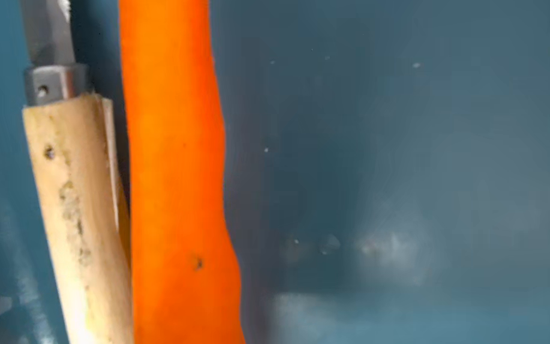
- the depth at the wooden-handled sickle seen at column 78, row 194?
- 92 millimeters from the camera.
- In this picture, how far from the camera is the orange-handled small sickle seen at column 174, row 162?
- Its depth is about 73 millimeters.
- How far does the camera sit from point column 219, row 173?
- About 79 millimeters.
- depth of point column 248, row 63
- Roughly 102 millimeters from the viewpoint.
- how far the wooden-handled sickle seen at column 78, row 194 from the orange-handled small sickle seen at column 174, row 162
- About 36 millimeters apart.
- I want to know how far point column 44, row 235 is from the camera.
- About 116 millimeters from the camera.
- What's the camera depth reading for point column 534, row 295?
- 115 millimeters, roughly.
